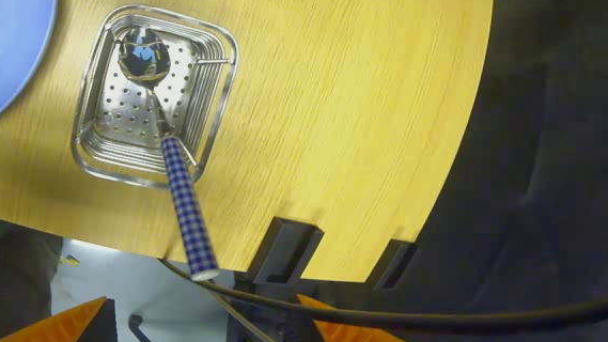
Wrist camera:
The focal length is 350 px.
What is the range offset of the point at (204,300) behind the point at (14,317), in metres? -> The range offset of the point at (204,300) beyond the point at (14,317) is 0.933 metres.
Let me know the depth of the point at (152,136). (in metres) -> The depth of the point at (152,136) is 0.264 metres.
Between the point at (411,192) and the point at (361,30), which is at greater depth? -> Checking the point at (411,192) against the point at (361,30), the farther from the camera turns out to be the point at (411,192).
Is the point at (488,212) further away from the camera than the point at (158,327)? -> No.
